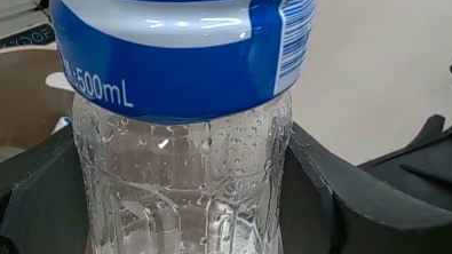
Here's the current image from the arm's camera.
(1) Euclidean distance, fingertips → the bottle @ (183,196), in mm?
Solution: It's 46 mm.
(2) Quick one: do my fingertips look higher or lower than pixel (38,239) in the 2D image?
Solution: In the 2D image, the fingertips appear higher than pixel (38,239).
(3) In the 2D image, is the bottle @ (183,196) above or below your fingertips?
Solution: In the 2D image, the bottle @ (183,196) is below the fingertips.
